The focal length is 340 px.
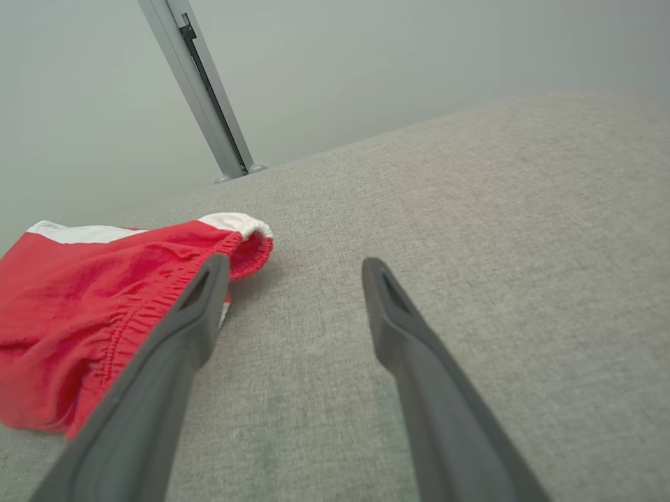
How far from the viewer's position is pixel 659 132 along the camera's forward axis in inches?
9.32

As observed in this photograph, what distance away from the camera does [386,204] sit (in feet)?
0.770

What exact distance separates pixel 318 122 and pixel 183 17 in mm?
259

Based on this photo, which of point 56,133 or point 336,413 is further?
point 56,133

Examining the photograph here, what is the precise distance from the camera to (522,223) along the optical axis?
0.642 ft

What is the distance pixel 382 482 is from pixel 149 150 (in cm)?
62.9

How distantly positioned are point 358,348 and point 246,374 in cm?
5.4

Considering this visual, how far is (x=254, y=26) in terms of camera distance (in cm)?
49.1

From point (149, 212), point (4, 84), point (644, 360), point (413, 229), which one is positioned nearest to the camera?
point (644, 360)

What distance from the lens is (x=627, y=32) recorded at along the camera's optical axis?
564mm

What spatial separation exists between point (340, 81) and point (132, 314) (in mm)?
527

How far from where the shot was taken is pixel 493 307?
0.160 metres

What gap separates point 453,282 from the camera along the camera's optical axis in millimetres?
174

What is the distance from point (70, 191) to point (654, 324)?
2.594 feet

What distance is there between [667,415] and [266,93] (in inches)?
22.91

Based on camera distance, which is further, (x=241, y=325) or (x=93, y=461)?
(x=241, y=325)

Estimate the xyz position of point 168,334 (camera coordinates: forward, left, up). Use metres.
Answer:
(0.074, 0.038, -0.019)

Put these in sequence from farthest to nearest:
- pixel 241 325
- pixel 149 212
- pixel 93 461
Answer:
pixel 149 212
pixel 241 325
pixel 93 461

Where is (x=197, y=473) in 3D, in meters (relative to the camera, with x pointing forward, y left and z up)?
(0.129, 0.054, -0.088)

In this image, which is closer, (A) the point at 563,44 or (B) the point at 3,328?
(B) the point at 3,328

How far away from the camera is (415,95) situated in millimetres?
588

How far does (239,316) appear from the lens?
183 mm

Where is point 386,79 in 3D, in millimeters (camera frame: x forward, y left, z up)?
(566, -84, 282)
